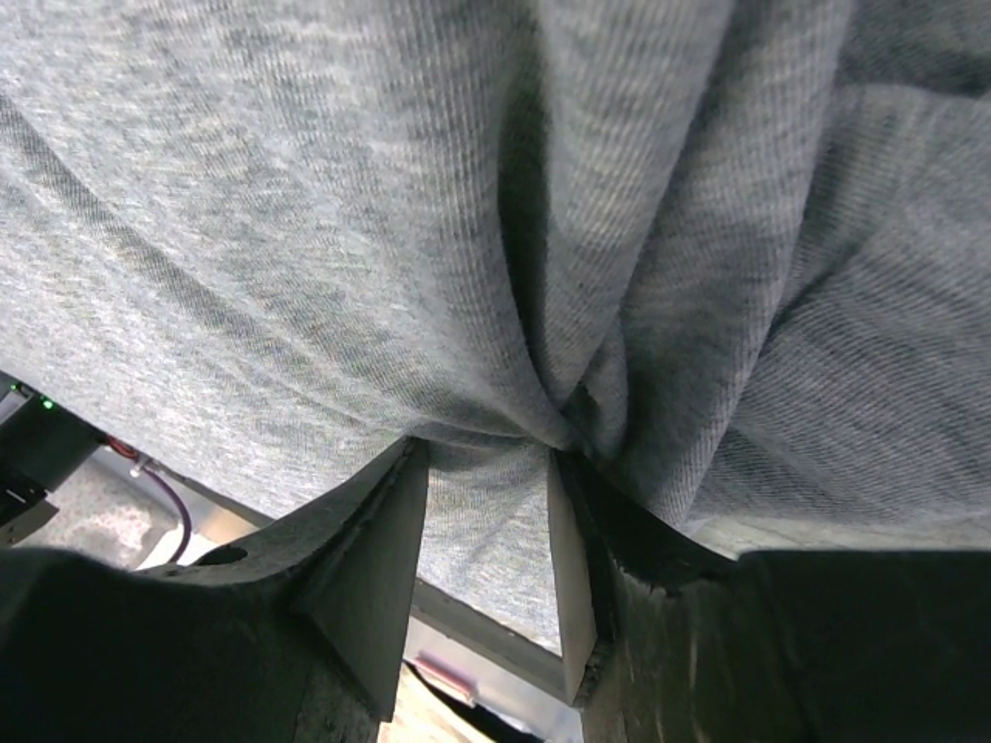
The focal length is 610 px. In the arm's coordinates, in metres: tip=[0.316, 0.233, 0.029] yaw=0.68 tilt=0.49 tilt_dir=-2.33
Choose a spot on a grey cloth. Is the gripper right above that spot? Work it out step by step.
Grey cloth: pixel (672, 239)
Spot straight below the gripper: (486, 444)
Error right in the picture ≈ 0.030 m
Error up in the picture ≈ 0.072 m
Picture right, in the arm's axes = (cos(yaw), sin(yaw)) = (cos(0.68), sin(0.68)) = (0.778, 0.629)
Picture up, in the arm's axes = (-sin(yaw), cos(yaw)) = (-0.629, 0.778)
Move = error right × picture right + error up × picture up = 0.030 × (0.778, 0.629) + 0.072 × (-0.629, 0.778) = (-0.022, 0.075) m
Goal = tip + move = (0.316, 0.233) + (-0.022, 0.075) = (0.294, 0.308) m
Length of the move = √((-0.022)² + 0.075²) = 0.078 m
Lined up (within 0.02 m)? 0.078 ≥ 0.02, so no
